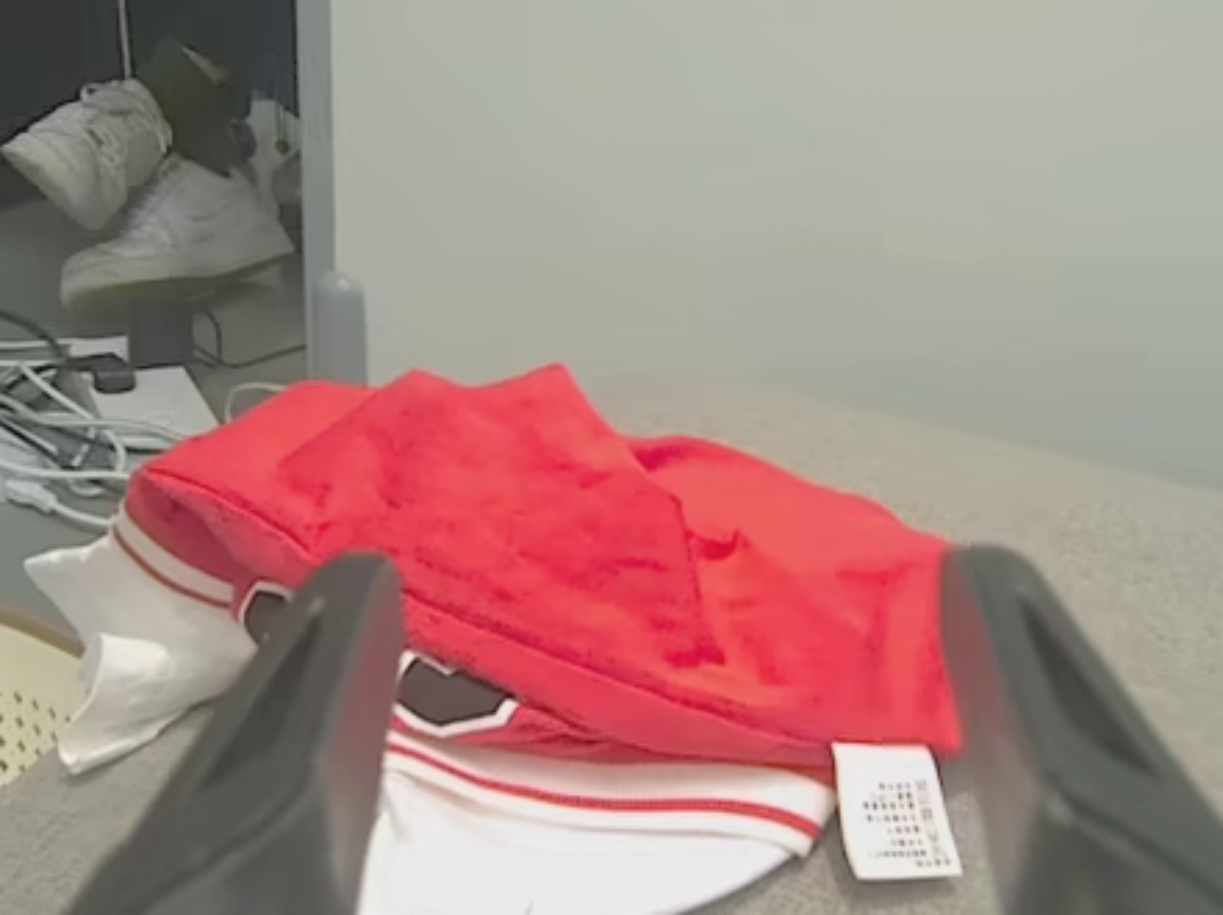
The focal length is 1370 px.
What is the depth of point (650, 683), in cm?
29.9
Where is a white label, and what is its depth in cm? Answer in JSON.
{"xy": [894, 813], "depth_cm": 30.2}
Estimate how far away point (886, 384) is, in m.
0.86
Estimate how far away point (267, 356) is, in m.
1.40
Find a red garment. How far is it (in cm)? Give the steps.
Location: (686, 600)
Edge pixels: (484, 744), (617, 436)
Size in pixels = sqrt((617 - 484)^2 + (744 - 436)^2) = 335 px
True size: about 7.6 cm
Depth = focal length * true size / size in pixels = 1370 * 7.6 / 335 = 31.1 cm
